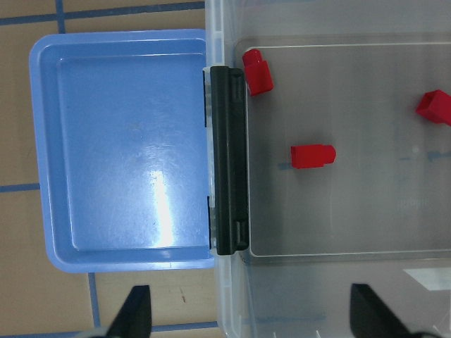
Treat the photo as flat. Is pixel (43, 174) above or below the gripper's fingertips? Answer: above
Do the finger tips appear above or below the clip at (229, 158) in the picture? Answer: below
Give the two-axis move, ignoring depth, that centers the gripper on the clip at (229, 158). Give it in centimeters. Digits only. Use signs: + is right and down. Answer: [-1.1, -5.3]
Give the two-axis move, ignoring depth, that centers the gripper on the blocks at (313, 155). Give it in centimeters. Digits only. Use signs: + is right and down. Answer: [10.6, -4.7]
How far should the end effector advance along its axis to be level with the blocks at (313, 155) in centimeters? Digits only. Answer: 29.2
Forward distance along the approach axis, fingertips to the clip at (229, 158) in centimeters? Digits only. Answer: 15.5
